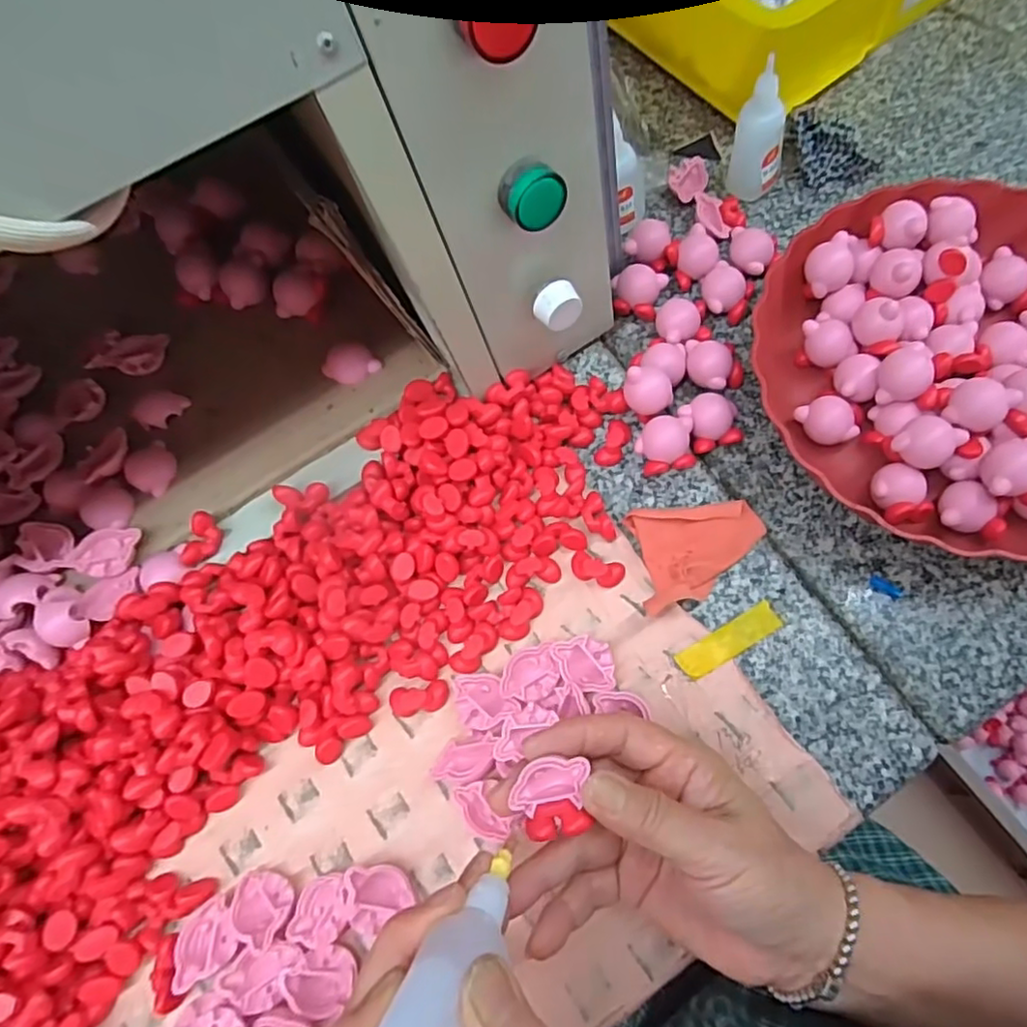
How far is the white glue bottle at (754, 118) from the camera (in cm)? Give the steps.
Edges: (774, 52), (745, 202)
True size ≈ 10.4 cm
Size in the image = √((774 - 745)² + (202 - 52)²) = 153 px
Focal length ≈ 630 px
Distance = focal length · true size / size in the image = 630 · 10.4 / 153 = 42.8 cm
